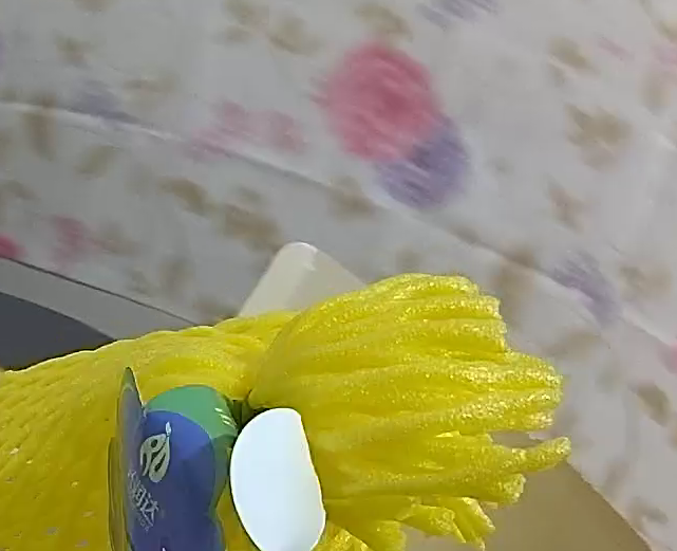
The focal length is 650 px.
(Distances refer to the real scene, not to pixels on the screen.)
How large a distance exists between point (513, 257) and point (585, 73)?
19.0 cm

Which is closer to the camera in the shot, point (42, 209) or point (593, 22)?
point (593, 22)

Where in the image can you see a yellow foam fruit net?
[369, 395]

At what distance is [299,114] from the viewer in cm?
60.7

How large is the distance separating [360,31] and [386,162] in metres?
0.125

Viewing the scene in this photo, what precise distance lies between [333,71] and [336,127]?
5.4 cm

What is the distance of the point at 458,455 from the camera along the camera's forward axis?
0.100m

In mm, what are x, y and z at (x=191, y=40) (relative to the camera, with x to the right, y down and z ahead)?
(-126, -236, 607)

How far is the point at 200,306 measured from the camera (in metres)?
0.664

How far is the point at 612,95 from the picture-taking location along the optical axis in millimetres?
553

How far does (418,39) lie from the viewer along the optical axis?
1.884 feet

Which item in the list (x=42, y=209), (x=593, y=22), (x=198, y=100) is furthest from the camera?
(x=42, y=209)

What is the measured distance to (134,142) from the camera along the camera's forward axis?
63.9 cm

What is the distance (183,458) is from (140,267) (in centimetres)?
60.5

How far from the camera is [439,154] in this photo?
1.944 feet

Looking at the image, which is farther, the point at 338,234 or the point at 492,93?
the point at 338,234

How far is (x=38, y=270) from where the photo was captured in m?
0.689

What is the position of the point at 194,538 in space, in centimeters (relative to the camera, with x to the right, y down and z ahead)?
(-2.0, 3.8, 8.6)
